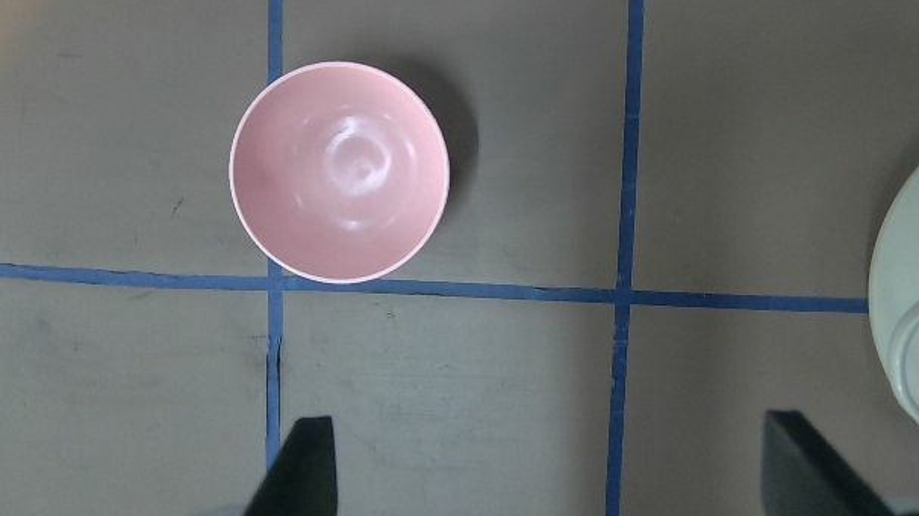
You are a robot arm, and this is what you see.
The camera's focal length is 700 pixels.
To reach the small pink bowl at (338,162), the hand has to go left.
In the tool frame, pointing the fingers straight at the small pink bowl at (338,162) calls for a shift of 12 centimeters to the left and 3 centimeters up.
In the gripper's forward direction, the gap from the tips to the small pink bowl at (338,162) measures 31 centimeters.
